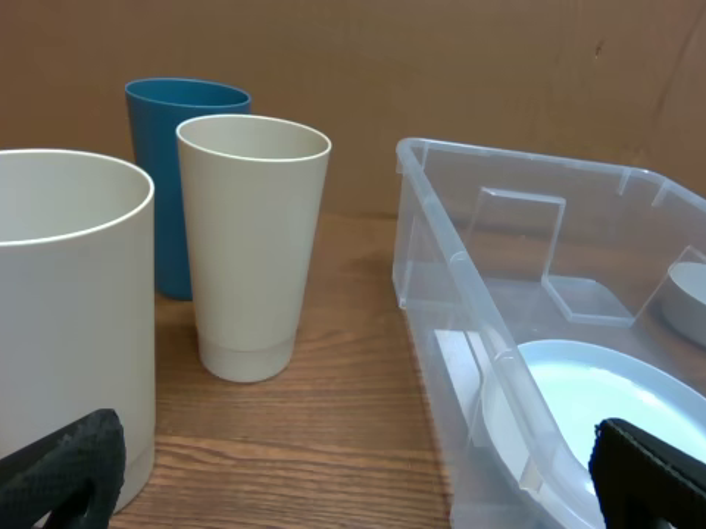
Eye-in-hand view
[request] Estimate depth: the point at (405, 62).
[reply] The depth of the point at (405, 62) is 53.2 cm.
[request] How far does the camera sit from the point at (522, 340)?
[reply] In this image, the depth of the point at (522, 340) is roughly 42.1 cm.
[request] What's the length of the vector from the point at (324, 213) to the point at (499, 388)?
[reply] The real-world distance between the point at (324, 213) and the point at (499, 388) is approximately 42.4 cm.
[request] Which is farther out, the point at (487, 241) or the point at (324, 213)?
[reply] Of the point at (487, 241) and the point at (324, 213), the one sitting further away is the point at (324, 213).
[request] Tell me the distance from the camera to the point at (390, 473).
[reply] The point at (390, 473) appears at a camera distance of 28.7 cm.
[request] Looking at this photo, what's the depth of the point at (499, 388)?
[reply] The camera depth at the point at (499, 388) is 21.0 cm.
